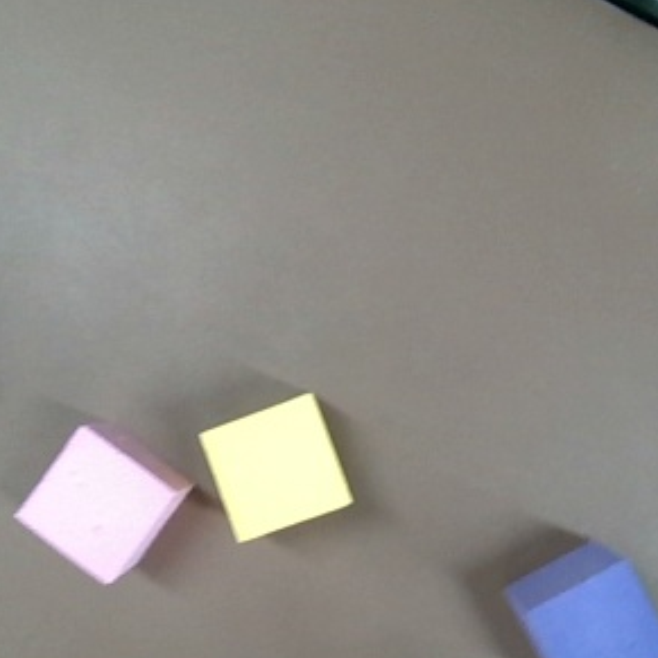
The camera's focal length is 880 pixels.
Suppose the robot is aiming for the purple block near x=591, y=620 but is positioned above the yellow block near x=274, y=462 by mistake. To fix this, should it move right or left?
Answer: Right.
A horizontal line sweeps up the photo from the bottom edge. Which of the purple block near x=591, y=620 or the pink block near x=102, y=500 does it touch first?
Answer: The purple block.
With a gradient filter shading the lower part of the frame, which of the purple block near x=591, y=620 or the pink block near x=102, y=500 receives heavier shading?
Answer: The purple block.
If a finger tracing straight across the picture must touch the purple block near x=591, y=620 before the pink block near x=102, y=500, does it start from the right or left?
Answer: Right.
Reading the image from right to left, which do you come to first, the pink block near x=102, y=500 or the yellow block near x=274, y=462?
Answer: The yellow block.
